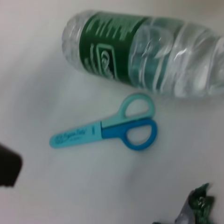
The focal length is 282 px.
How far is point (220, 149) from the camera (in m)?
0.214
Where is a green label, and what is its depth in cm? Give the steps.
Location: (108, 46)
Edge pixels: (101, 75), (118, 14)
Apparent span = sqrt((118 - 101)^2 + (75 - 14)^2) = 63 px
Real span: about 5.2 cm
Distance = focal length * real span / apparent span = 282 * 5.2 / 63 = 23.3 cm
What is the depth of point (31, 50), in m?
0.366
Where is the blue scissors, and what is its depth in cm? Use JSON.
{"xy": [108, 130], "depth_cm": 26.4}
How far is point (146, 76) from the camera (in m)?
0.210
